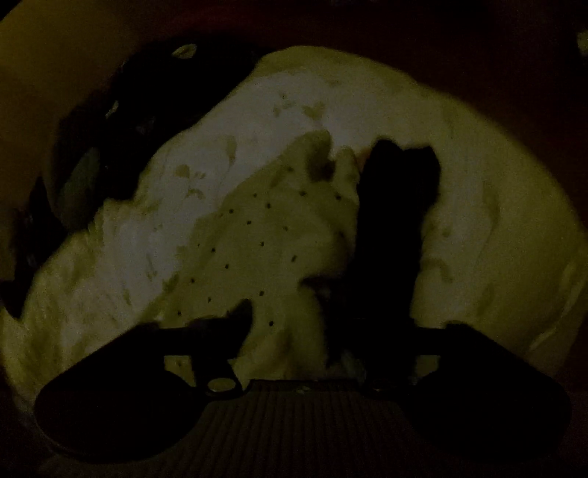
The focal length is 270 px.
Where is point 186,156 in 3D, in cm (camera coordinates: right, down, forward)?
(-15.7, -12.4, 35.2)

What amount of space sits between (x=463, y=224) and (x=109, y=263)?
0.503 meters

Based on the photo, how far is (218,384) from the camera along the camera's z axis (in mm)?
59

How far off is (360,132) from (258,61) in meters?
0.242

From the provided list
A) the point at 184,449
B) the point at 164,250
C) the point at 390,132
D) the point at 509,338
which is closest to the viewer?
the point at 184,449

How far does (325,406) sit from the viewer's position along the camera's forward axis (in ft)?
0.172

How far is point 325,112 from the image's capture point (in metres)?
0.289

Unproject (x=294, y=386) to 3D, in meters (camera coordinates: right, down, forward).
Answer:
(-0.001, 0.033, 0.060)

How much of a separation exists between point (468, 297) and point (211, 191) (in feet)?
0.974

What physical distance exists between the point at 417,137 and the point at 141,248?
0.376 metres

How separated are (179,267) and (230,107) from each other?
0.719 feet

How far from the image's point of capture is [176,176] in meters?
0.354

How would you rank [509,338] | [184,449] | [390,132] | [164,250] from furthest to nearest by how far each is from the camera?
[164,250] → [390,132] → [509,338] → [184,449]

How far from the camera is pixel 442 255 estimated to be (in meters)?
0.211

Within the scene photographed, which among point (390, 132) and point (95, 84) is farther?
point (95, 84)

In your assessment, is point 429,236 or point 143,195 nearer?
point 429,236

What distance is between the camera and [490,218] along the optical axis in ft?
0.661

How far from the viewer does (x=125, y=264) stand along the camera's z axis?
0.361 metres

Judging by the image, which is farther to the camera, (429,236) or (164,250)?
(164,250)

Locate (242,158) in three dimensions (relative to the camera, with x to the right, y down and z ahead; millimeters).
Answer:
(-65, -101, 308)

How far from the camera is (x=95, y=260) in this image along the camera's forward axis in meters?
0.452

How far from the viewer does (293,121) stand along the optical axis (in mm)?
296

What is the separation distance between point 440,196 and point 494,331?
128mm
